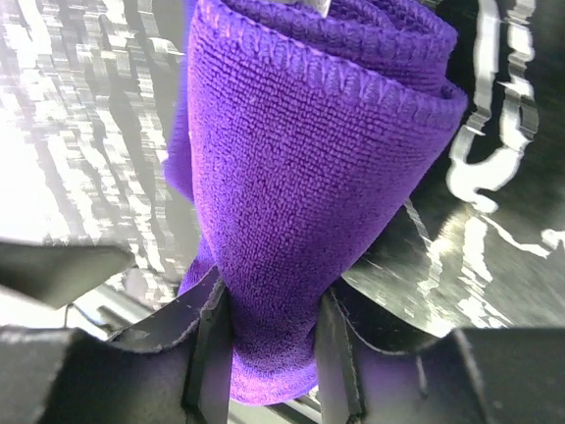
Is it pixel (399, 188) or pixel (515, 83) that's farther from the camera?
=> pixel (515, 83)
What distance separates pixel (244, 392) from the camera?
=> about 0.136 m
So how far away from us is pixel (229, 362) in this picture?
=> about 0.113 m
Estimate depth: pixel (528, 139).
=> about 0.130 m
what is distance of pixel (539, 2) to the camera
=> about 0.114 m
